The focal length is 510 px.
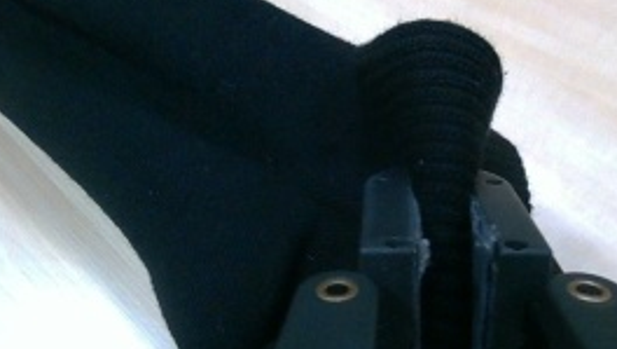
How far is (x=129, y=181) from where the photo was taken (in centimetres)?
16.8

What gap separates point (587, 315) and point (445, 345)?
0.097 feet

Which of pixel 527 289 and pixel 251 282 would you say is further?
pixel 251 282

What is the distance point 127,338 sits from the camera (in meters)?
0.176

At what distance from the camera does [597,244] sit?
0.537 feet

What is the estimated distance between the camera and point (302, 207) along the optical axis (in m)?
0.146

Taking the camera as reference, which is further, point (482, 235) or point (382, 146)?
point (382, 146)

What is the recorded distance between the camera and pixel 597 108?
0.635 ft

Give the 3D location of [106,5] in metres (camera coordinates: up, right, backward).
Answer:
(0.054, -0.064, -0.175)

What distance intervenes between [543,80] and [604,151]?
0.041 m

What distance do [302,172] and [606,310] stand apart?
0.095m

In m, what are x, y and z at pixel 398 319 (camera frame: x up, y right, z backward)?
(-0.022, 0.014, -0.075)

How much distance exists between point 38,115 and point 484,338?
16.8 cm

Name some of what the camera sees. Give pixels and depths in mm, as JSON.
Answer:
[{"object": "sock", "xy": [438, 108], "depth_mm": 96}]

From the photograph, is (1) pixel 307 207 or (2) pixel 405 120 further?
(1) pixel 307 207

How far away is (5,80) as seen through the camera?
19.3 cm

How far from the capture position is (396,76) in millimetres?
102

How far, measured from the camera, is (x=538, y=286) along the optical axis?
0.071 meters
